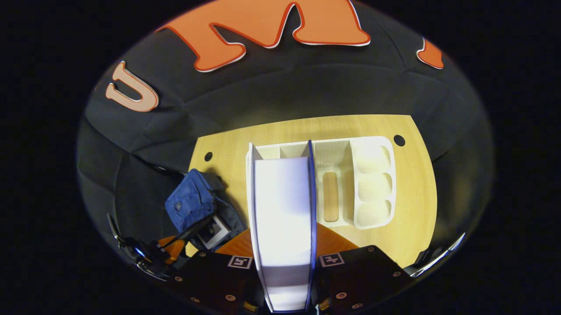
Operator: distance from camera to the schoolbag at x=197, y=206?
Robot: 16.8 inches.
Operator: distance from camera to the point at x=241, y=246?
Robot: 3.3 inches.
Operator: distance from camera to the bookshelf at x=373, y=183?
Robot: 10.1 inches.
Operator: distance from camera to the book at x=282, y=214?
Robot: 3.1 inches.
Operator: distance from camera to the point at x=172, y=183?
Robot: 31.0 inches.
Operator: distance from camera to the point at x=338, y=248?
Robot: 3.0 inches.
